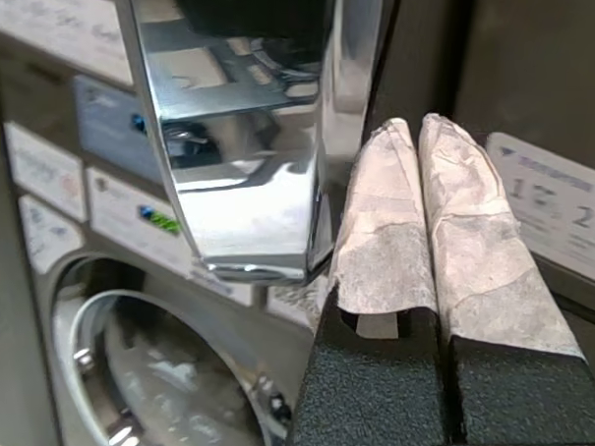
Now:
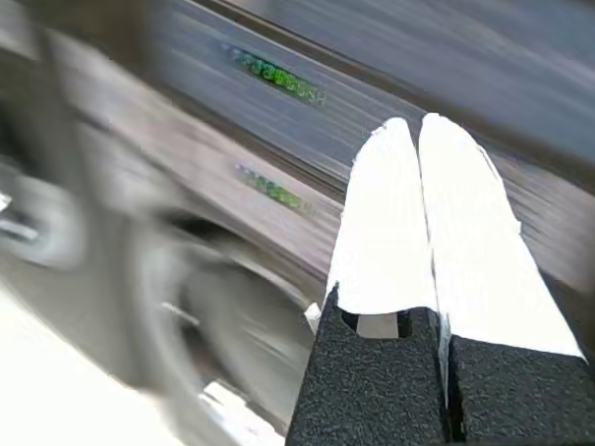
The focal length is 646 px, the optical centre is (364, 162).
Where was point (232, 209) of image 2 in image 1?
[138, 247]
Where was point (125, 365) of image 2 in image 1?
[35, 445]
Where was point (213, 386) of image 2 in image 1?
[122, 434]
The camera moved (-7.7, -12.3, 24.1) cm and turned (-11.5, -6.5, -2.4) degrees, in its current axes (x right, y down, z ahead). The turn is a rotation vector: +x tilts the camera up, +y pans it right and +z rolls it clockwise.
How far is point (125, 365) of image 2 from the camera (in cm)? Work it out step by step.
Match in image 1: (35, 445)
Lens distortion: small
With the camera's turn undone = (35, 445) rotated by (11.5, 6.5, 2.4) degrees = (131, 281)
Disparity in y = 281 - 365 = -84 px
Pixels from centre = 281 - 162 = 119 px
Depth = (focal length * move down - pixels from centre * move ahead) / disparity = (646 * (-12.3) - 119 * 24.1) / (-84) = (-7945.8 - 2867.9) / (-84) = -10813.7 / (-84) = 128.7 cm
